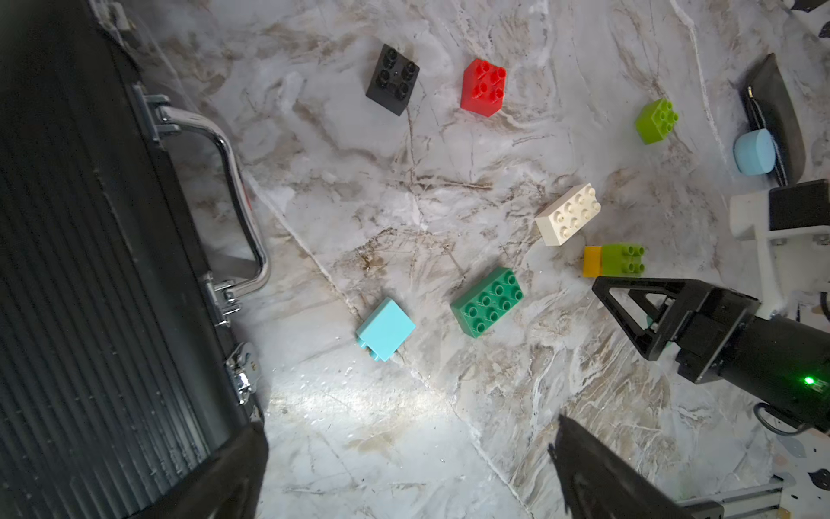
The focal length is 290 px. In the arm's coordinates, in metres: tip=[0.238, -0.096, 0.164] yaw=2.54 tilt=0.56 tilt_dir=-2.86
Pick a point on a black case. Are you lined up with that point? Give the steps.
Black case: pixel (89, 269)
Going straight down, the gripper lands at: (339, 327)
Error right in the image ≈ -0.121 m
Error up in the image ≈ 0.049 m
Image right, in the arm's axes = (cos(yaw), sin(yaw)) = (cos(2.54), sin(2.54)) = (-0.824, 0.566)
Image up, in the arm's axes = (-sin(yaw), cos(yaw)) = (-0.566, -0.824)
Move = error right × image right + error up × image up = -0.121 × (-0.824, 0.566) + 0.049 × (-0.566, -0.824) = (0.072, -0.109) m
Goal = tip + move = (0.238, -0.096) + (0.072, -0.109) = (0.310, -0.205) m
Length of the move = √(0.072² + (-0.109)²) = 0.131 m
Lined up (within 0.02 m)? 0.131 ≥ 0.02, so no
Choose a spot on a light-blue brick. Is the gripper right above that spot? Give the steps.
Light-blue brick: pixel (387, 331)
Going straight down, the gripper lands at: (339, 327)
Error right in the image ≈ 0.036 m
Error up in the image ≈ -0.002 m
Image right, in the arm's axes = (cos(yaw), sin(yaw)) = (cos(2.54), sin(2.54)) = (-0.824, 0.566)
Image up, in the arm's axes = (-sin(yaw), cos(yaw)) = (-0.566, -0.824)
Move = error right × image right + error up × image up = 0.036 × (-0.824, 0.566) + (-0.002) × (-0.566, -0.824) = (-0.029, 0.022) m
Goal = tip + move = (0.238, -0.096) + (-0.029, 0.022) = (0.209, -0.074) m
Length of the move = √((-0.029)² + 0.022²) = 0.036 m
Lined up (within 0.02 m)? 0.036 ≥ 0.02, so no
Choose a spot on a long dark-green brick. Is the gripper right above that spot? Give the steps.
Long dark-green brick: pixel (487, 301)
Going straight down, the gripper lands at: (339, 327)
Error right in the image ≈ 0.127 m
Error up in the image ≈ 0.016 m
Image right, in the arm's axes = (cos(yaw), sin(yaw)) = (cos(2.54), sin(2.54)) = (-0.824, 0.566)
Image up, in the arm's axes = (-sin(yaw), cos(yaw)) = (-0.566, -0.824)
Move = error right × image right + error up × image up = 0.127 × (-0.824, 0.566) + 0.016 × (-0.566, -0.824) = (-0.114, 0.059) m
Goal = tip + move = (0.238, -0.096) + (-0.114, 0.059) = (0.124, -0.037) m
Length of the move = √((-0.114)² + 0.059²) = 0.128 m
Lined up (within 0.02 m)? 0.128 ≥ 0.02, so no
